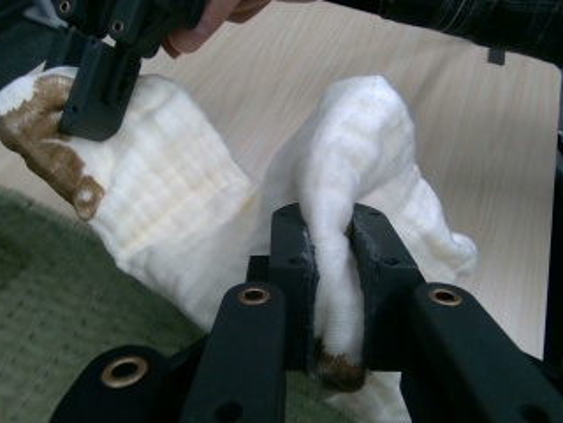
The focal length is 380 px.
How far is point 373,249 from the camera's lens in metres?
0.082

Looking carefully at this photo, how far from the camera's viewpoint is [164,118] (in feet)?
0.591

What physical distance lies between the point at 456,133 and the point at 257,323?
42.5 cm

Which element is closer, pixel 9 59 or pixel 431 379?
pixel 431 379

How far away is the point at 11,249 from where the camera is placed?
1.066 ft

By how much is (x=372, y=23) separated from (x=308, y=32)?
95 mm

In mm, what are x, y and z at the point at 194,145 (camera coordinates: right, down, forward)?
(-41, -32, 184)

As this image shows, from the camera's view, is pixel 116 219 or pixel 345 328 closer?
pixel 345 328

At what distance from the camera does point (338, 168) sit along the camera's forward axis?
0.108 meters

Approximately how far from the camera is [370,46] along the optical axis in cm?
51.0

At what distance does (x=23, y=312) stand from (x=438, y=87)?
488 millimetres

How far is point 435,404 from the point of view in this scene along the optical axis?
0.207ft

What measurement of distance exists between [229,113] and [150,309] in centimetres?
23.3

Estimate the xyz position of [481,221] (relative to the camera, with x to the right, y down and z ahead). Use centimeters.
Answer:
(19.2, 0.9, 36.0)

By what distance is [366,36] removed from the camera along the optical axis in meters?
0.524

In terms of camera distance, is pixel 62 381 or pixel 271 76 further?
pixel 271 76

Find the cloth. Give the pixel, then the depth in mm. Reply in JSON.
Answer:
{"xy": [333, 265], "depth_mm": 93}

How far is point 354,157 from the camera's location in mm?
111
